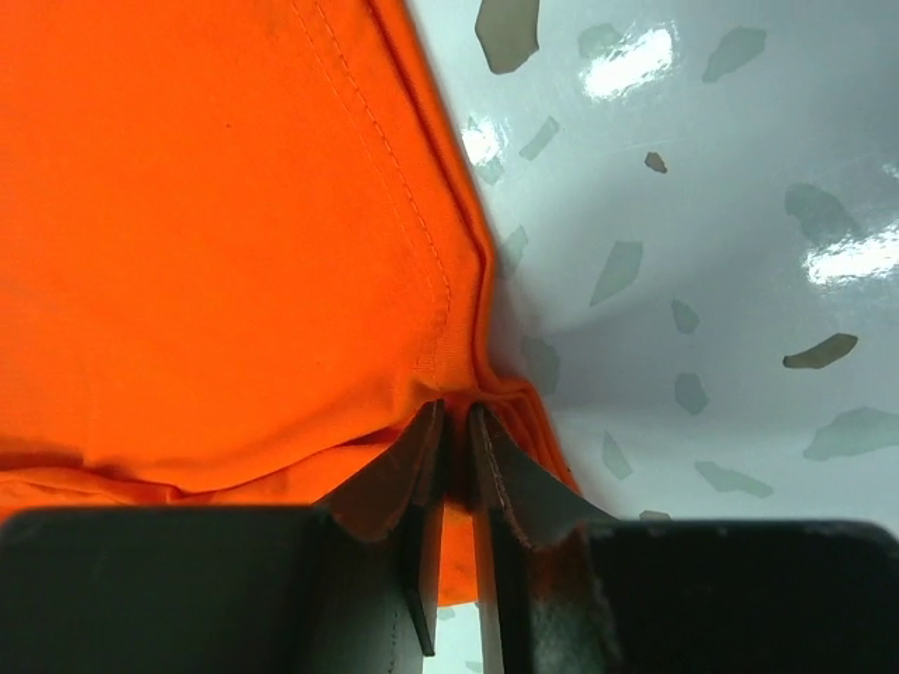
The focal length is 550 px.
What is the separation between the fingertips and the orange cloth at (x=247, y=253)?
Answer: Distance is 8.1 cm.
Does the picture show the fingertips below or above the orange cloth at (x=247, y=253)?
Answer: In the picture, the fingertips are below the orange cloth at (x=247, y=253).
